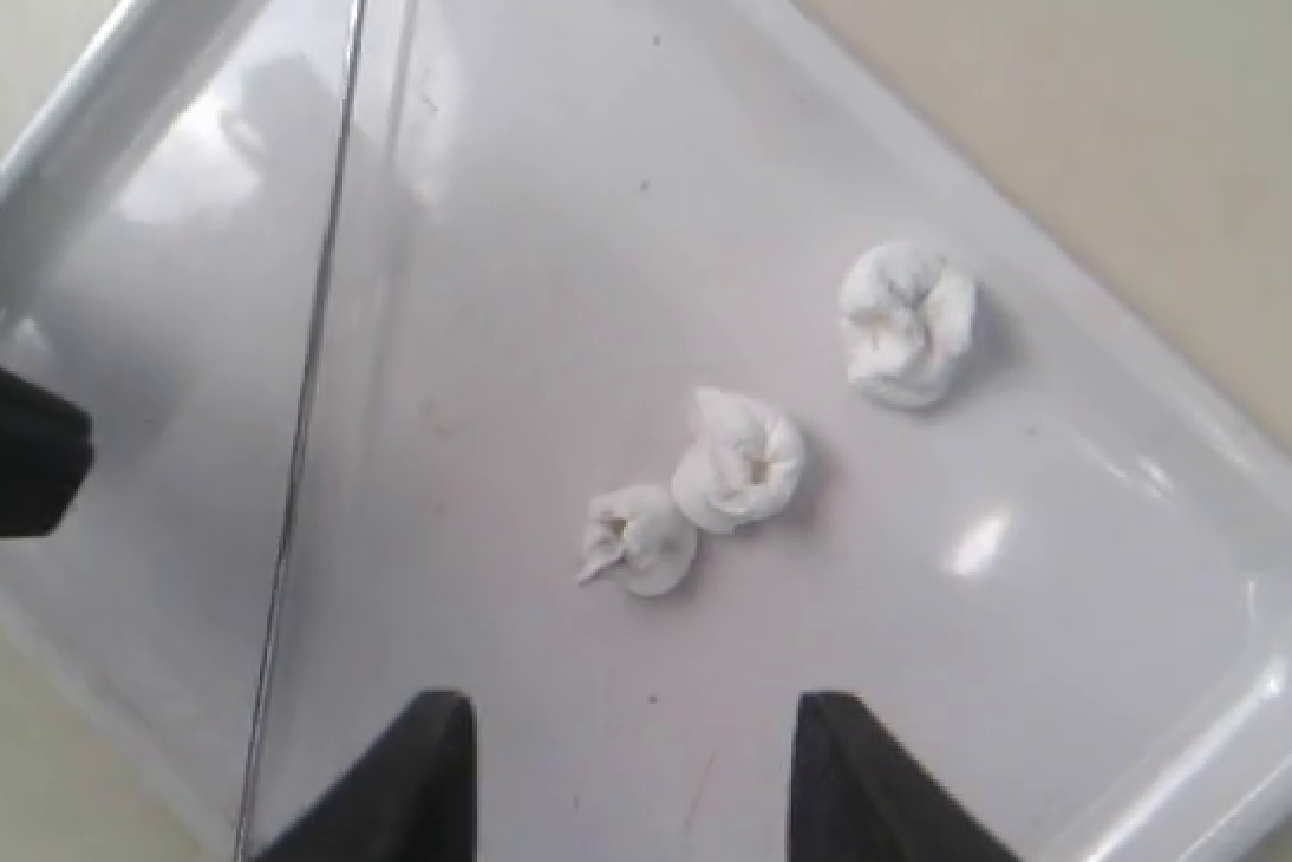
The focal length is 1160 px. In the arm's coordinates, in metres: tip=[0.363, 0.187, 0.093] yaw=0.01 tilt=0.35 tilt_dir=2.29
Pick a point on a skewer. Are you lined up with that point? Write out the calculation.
Skewer: at (310, 376)
Going straight down, the gripper lands at: (756, 586)
Error right in the picture ≈ -0.093 m
Error up in the picture ≈ 0.037 m
Picture right, in the arm's axes = (cos(yaw), sin(yaw)) = (cos(0.01), sin(0.01)) = (1.000, 0.010)
Picture up, in the arm's axes = (-sin(yaw), cos(yaw)) = (-0.010, 1.000)
Move = error right * picture right + error up * picture up = -0.093 * (1.000, 0.010) + 0.037 * (-0.010, 1.000) = (-0.093, 0.036) m
Goal = tip + move = (0.363, 0.187) + (-0.093, 0.036) = (0.270, 0.223) m
Distance to move = sqrt((-0.093)^2 + 0.036^2) = 0.100 m
Lined up (within 0.02 m)? 0.100 >= 0.02, so no
